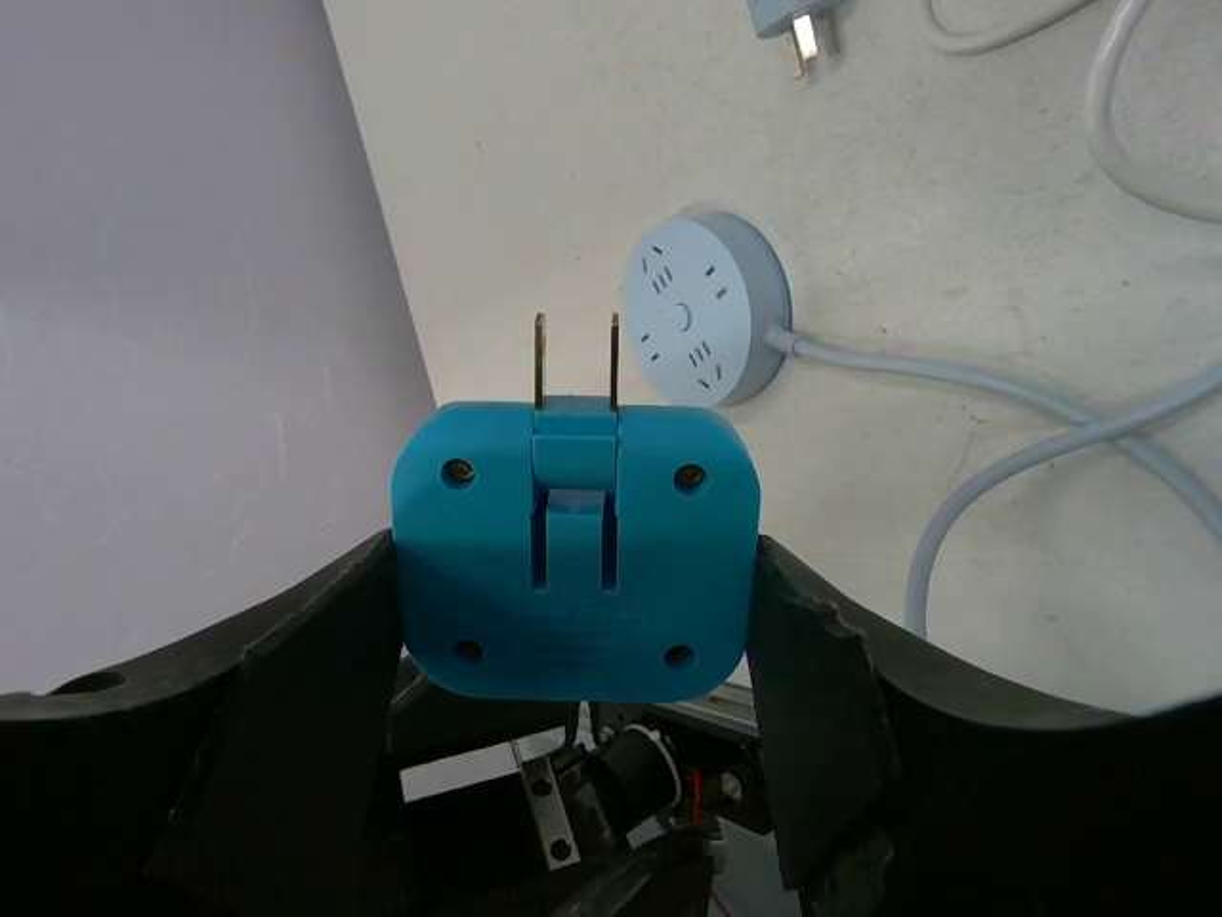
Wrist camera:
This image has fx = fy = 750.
Q: Before the grasp: does the blue clip fit within a 0.16m grip aperture?
A: Yes
Q: camera to the blue clip distance pls
A: 0.131m
